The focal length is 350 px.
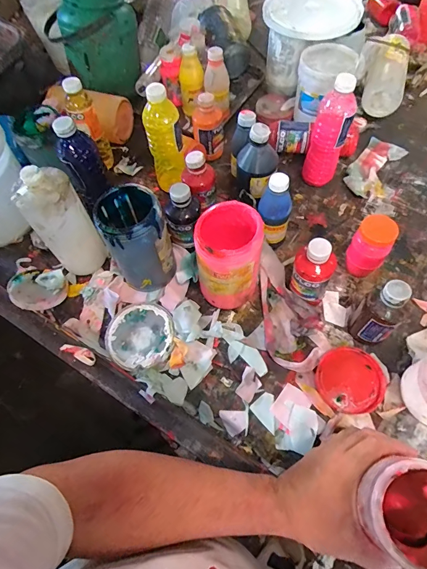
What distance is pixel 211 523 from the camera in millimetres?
362

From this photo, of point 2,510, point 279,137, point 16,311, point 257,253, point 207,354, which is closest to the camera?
point 2,510

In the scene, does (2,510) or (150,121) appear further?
(150,121)

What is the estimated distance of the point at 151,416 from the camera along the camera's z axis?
20.38 inches

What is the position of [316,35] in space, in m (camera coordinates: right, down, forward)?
(0.202, -0.489, 0.690)

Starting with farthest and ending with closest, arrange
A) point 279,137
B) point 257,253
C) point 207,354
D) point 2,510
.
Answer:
point 279,137, point 207,354, point 257,253, point 2,510

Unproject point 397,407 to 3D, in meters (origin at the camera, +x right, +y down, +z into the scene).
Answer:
(0.263, 0.176, 0.502)

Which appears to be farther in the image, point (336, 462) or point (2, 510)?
point (336, 462)

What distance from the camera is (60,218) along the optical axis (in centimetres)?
51.4

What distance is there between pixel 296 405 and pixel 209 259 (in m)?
0.249

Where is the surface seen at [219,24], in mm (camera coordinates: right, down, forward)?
(15, -597, 806)

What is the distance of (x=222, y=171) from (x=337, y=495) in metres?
0.626

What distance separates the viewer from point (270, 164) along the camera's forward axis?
1.925 ft

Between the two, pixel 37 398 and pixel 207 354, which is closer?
pixel 207 354

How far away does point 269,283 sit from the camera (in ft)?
1.985

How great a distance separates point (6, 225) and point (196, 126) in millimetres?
486

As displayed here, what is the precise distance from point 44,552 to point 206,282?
0.356 m

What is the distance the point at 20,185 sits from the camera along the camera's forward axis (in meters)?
0.497

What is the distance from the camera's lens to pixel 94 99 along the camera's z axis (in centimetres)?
64.5

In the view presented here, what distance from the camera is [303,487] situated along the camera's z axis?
1.240 feet

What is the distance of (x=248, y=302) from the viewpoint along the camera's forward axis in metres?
0.596

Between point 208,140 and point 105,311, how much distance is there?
0.397m

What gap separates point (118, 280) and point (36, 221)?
0.168m
